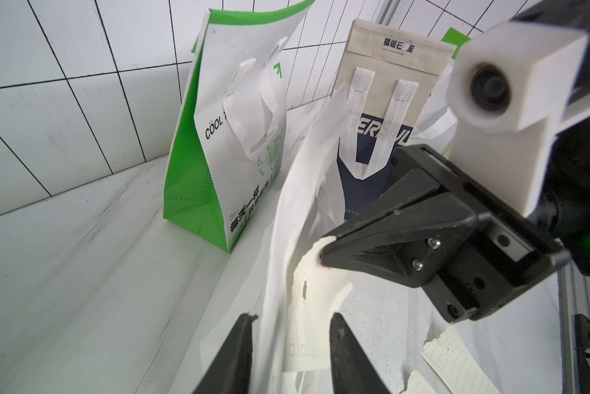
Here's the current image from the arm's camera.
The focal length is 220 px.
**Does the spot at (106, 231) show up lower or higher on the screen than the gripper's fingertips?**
higher

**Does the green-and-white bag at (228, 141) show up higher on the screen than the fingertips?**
yes

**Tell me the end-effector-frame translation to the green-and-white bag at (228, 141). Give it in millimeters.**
59 mm to the left / 34 mm up / 164 mm forward

